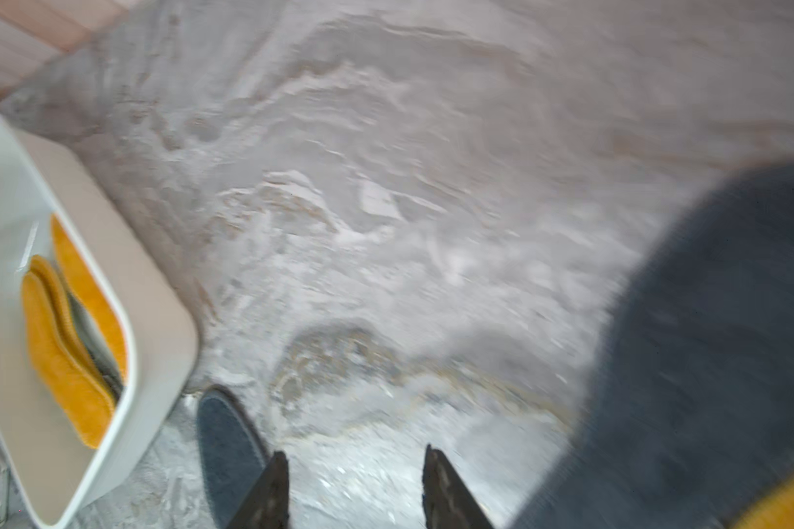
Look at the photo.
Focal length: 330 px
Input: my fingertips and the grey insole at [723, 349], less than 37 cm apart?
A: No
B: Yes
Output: B
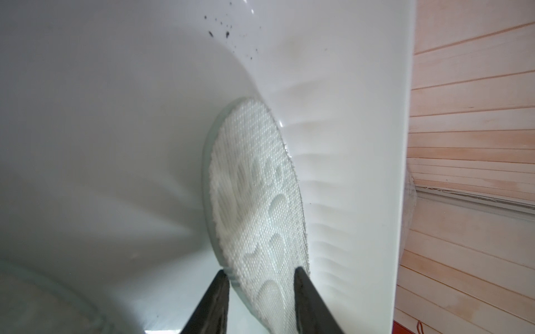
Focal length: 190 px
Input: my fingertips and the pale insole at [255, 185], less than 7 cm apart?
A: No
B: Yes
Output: B
